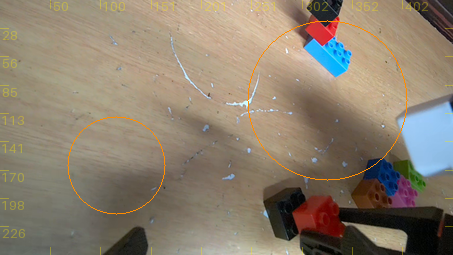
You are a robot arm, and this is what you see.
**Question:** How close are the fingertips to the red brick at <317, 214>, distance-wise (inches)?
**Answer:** 3.3 inches

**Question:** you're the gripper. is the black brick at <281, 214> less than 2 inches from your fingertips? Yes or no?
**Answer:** no

